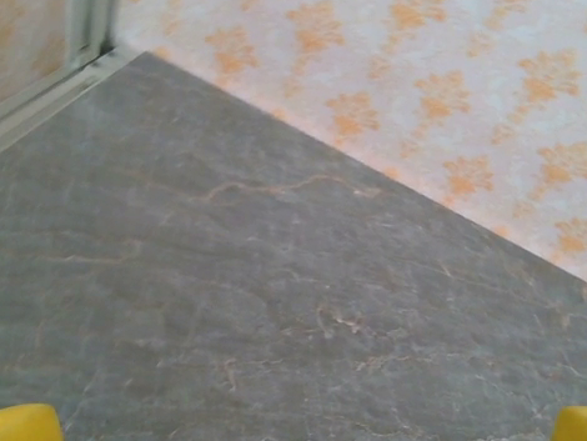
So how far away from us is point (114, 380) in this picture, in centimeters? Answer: 28.4 cm or so.
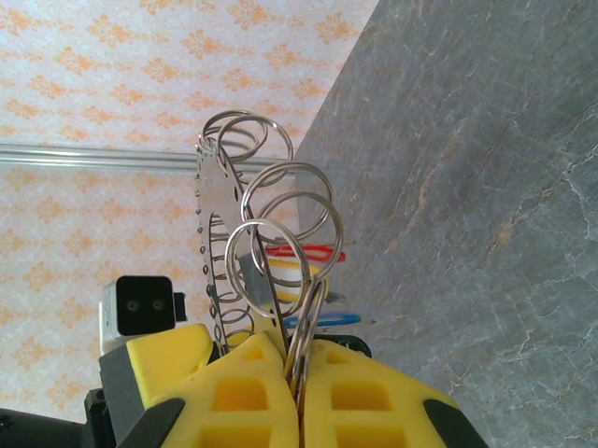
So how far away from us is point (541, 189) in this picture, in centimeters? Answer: 24.8 cm or so.
